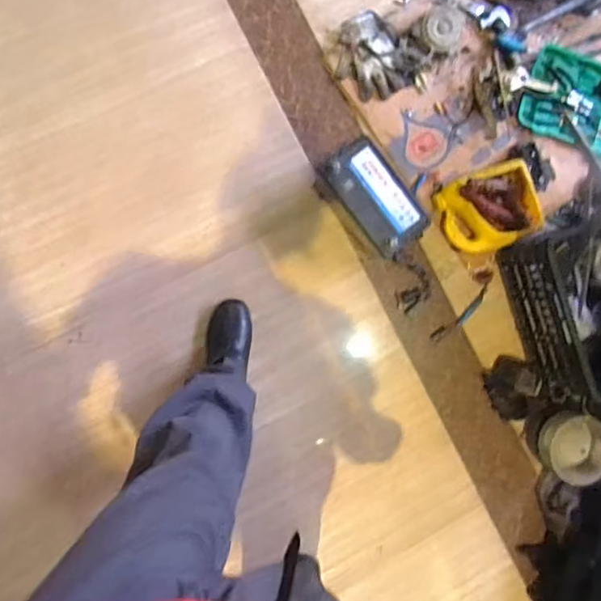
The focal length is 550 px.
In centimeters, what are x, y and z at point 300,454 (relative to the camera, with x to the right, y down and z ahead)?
(0.5, 36.5, 136.0)

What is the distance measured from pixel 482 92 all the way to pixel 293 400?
34.26 inches

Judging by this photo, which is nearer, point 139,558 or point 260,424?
point 139,558

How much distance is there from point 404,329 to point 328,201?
14.15 inches

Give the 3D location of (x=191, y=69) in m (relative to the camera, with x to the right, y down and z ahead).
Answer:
(-0.254, -0.543, 1.285)

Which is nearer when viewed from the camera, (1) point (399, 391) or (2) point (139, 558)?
(2) point (139, 558)

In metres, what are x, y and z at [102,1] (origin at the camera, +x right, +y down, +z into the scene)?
(-0.470, -0.715, 1.317)

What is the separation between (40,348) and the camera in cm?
132.0

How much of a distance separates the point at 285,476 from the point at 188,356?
36.7cm

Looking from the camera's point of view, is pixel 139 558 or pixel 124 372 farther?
pixel 124 372

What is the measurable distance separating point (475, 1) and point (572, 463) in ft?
3.720

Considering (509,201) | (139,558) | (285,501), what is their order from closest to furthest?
1. (139,558)
2. (509,201)
3. (285,501)

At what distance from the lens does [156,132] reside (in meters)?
1.294

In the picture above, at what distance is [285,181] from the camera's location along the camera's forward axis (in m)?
1.301

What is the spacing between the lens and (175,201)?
1.306 meters

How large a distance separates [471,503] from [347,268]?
26.13 inches

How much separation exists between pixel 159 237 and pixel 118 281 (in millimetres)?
134

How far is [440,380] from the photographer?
4.438 feet

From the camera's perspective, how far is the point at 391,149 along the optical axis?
4.283 feet

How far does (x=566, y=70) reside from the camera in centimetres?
123.7

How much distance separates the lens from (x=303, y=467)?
4.461ft

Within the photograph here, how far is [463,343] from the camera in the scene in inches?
52.56

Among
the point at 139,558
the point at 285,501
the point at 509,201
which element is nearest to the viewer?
the point at 139,558
